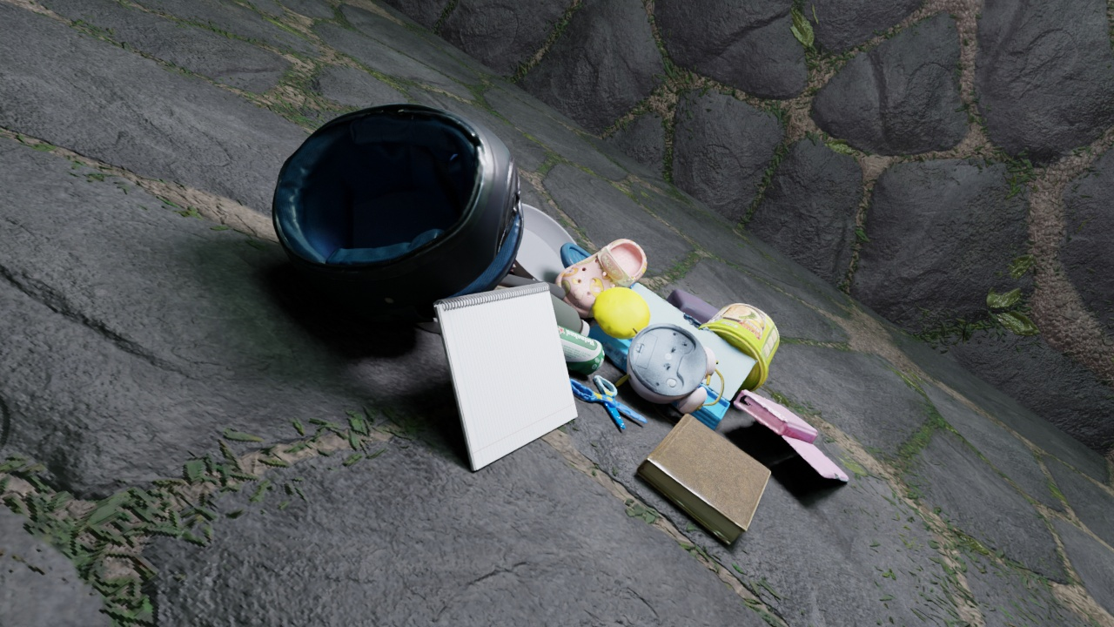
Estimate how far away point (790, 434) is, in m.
1.254
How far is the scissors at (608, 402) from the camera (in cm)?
111.6
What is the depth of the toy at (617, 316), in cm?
125.2
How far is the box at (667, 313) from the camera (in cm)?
128.8
